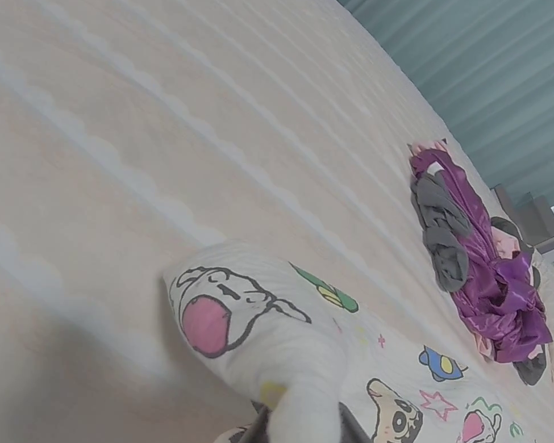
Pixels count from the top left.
<question>How far into the scene is the point at (229, 235), counting from the camera? No need to be exact.</question>
<answer>It's about 19 cm away.</answer>
<question>How far into the scene is the point at (138, 316), counting from the camera? No need to be exact.</question>
<answer>It's about 13 cm away.</answer>
<question>How far into the scene is the point at (378, 267), counting from the camera? No need to be exact.</question>
<answer>It's about 27 cm away.</answer>
<question>How far into the scene is the point at (523, 51), counting from the camera? No need to be exact.</question>
<answer>It's about 103 cm away.</answer>
<question>How far into the scene is the point at (133, 257), counting from the camera? No need to be exact.</question>
<answer>It's about 14 cm away.</answer>
<question>How far into the scene is the point at (199, 126), counting from the camera? No need to be exact.</question>
<answer>It's about 22 cm away.</answer>
<question>From this vantage point, how far off is the point at (124, 391)? No need to be exact.</question>
<answer>About 11 cm from the camera.</answer>
